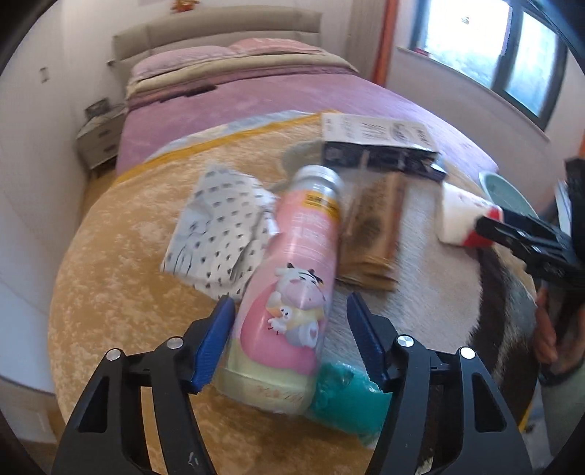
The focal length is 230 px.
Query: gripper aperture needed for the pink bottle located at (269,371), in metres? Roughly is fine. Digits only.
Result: 0.04
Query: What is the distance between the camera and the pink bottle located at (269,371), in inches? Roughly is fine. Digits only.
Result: 3
